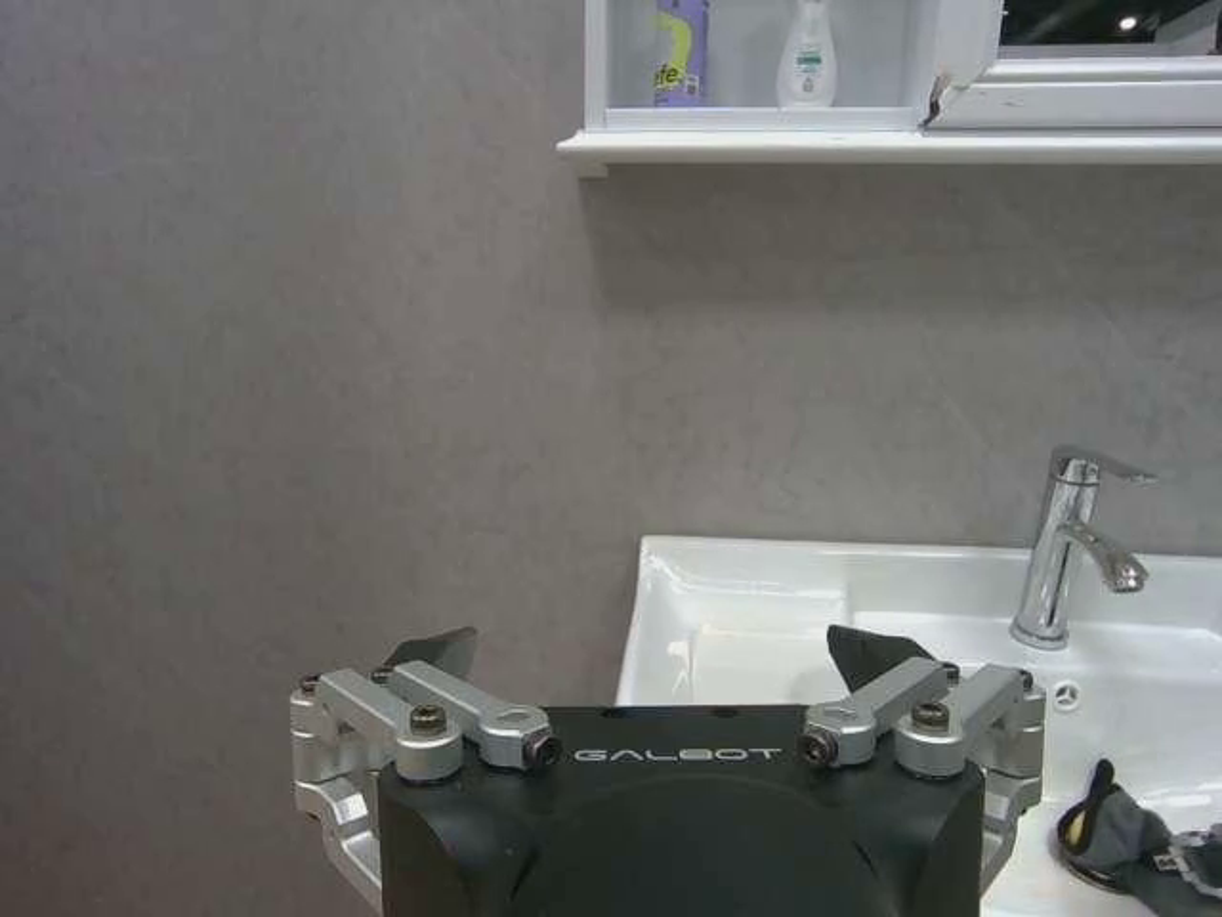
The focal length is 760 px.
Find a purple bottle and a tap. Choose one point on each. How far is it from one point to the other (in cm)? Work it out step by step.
Purple bottle: at (669, 86), depth ≈ 63.2 cm
Tap: at (1075, 469), depth ≈ 66.3 cm
Gap in the image plane ≈ 48.6 cm
Depth gap = 66.3 - 63.2 = 3.1 cm
Straight-line distance = √(gap in the image plane² + depth gap²) = √(48.6² + 3.1²) = 48.7 cm
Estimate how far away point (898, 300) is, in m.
0.734
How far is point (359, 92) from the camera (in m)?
0.736
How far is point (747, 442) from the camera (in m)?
0.783
